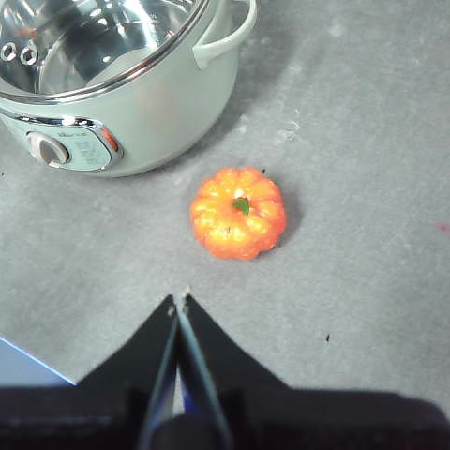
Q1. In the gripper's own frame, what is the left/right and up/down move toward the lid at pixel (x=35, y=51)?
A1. Left: 0.16 meters, up: 0.08 meters.

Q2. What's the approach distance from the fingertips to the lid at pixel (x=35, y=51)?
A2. 0.39 meters.

